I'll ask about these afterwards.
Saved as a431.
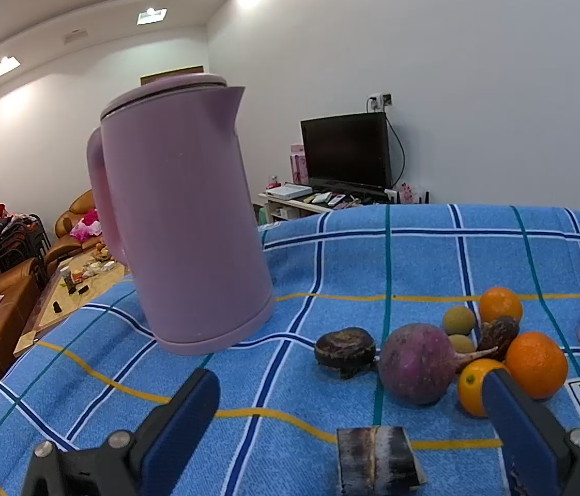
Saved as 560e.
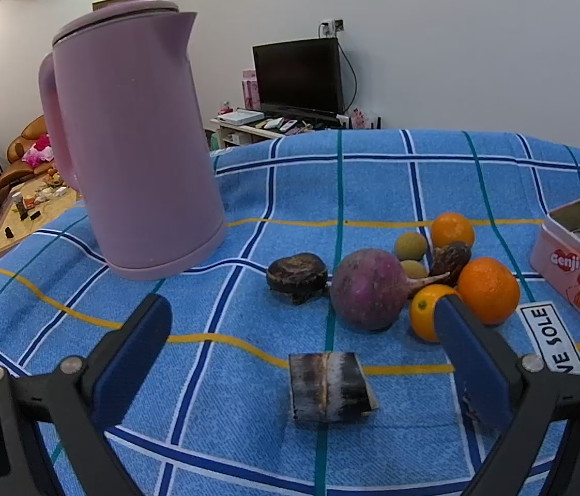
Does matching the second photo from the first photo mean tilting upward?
No
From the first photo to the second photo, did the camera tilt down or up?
Down
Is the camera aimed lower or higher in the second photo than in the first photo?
Lower
